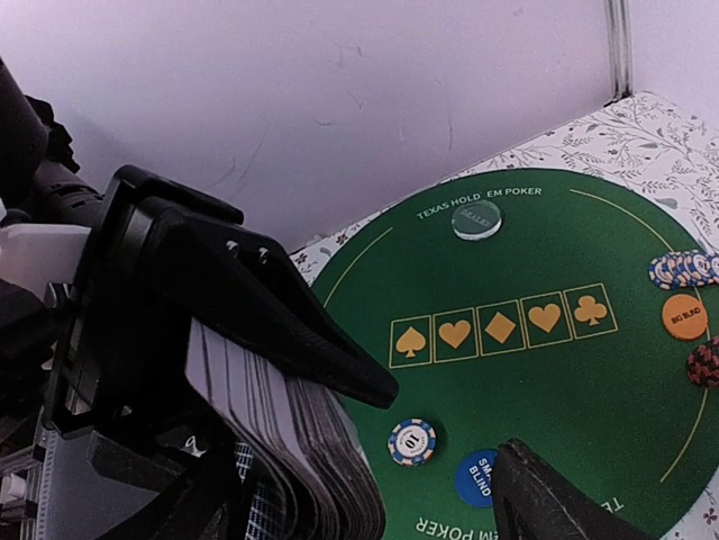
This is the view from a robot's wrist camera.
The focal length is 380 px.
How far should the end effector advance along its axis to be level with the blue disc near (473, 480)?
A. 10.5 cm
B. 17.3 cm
A

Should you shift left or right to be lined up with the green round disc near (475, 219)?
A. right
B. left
A

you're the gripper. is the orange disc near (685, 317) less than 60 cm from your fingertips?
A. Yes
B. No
A

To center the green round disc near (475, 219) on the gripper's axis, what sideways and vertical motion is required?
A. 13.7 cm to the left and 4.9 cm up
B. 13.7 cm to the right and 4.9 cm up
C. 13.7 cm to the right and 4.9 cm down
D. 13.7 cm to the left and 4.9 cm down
C

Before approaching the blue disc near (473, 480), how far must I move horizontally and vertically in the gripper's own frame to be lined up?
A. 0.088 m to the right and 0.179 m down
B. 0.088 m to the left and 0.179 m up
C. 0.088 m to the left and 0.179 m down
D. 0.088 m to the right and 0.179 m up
A

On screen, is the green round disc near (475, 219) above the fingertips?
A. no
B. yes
B

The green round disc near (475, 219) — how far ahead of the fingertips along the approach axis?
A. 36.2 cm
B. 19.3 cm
A

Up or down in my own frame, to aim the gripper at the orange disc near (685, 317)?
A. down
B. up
A

